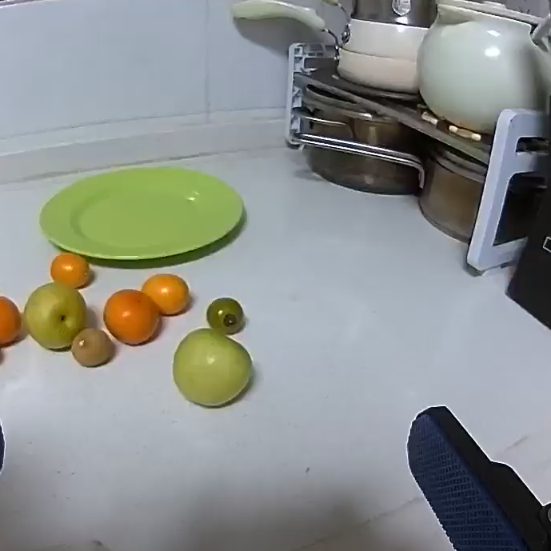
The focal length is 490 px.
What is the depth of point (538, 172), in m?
0.398
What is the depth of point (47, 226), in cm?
49.4
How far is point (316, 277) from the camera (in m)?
0.445
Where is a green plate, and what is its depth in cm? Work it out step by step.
Location: (139, 212)
Edges: (40, 218), (243, 209)
Apparent span = sqrt((243 - 40)^2 + (218 - 209)^2) = 203 px
Actual span ≈ 22.0 cm
Distance from the camera = focal length * actual span / apparent span = 490 * 22.0 / 203 = 53.1 cm
